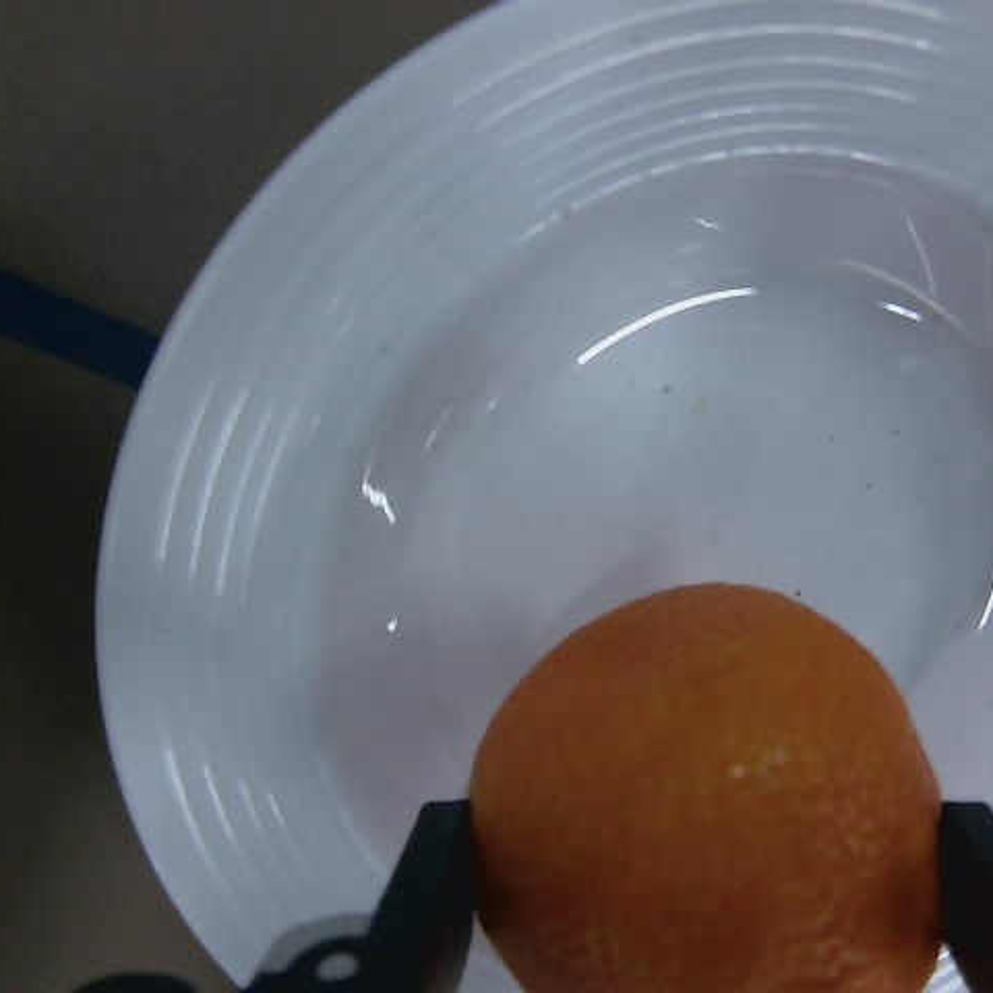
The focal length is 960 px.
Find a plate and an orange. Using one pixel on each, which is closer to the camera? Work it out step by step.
Plate: pixel (859, 309), depth ≈ 18.3 cm
Orange: pixel (708, 795), depth ≈ 13.6 cm
Compare the depths: 13.6 < 18.3
Closer: orange
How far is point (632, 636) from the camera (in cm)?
15.2
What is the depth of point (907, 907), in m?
0.14
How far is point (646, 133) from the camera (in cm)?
14.9
